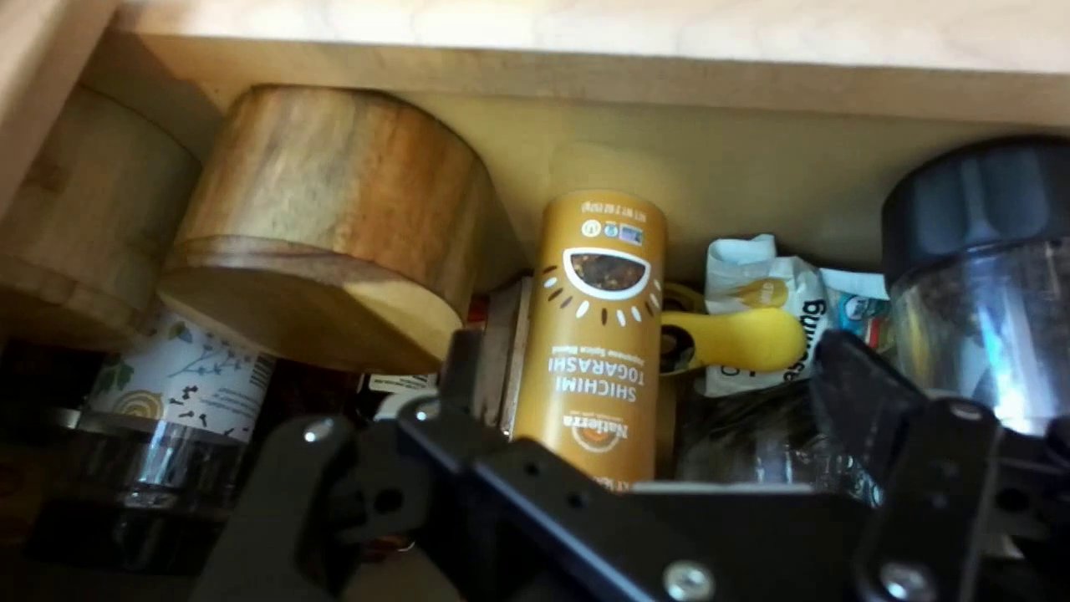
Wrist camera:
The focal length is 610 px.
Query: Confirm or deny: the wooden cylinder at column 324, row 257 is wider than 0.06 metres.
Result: Yes.
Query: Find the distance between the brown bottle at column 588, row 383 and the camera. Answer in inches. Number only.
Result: 8
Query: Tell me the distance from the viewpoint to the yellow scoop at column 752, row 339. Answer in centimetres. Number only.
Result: 26
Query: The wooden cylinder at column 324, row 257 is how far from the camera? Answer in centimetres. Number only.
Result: 16
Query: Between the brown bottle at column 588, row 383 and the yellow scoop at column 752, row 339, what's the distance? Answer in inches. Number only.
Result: 4
